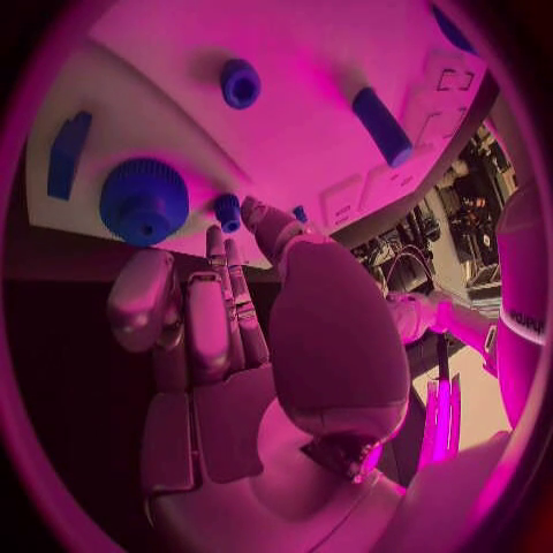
Query: Out of the spot at pixel (198, 181) and the spot at pixel (202, 204), which is closer in?
Result: the spot at pixel (198, 181)
Query: Camera-to-spot at pixel (370, 206) range? No need to be exact. Don't use digits.
Result: twenty-three centimetres
Query: Seen from the camera, which is farther off, the spot at pixel (254, 136) or the spot at pixel (384, 182)?
Result: the spot at pixel (384, 182)
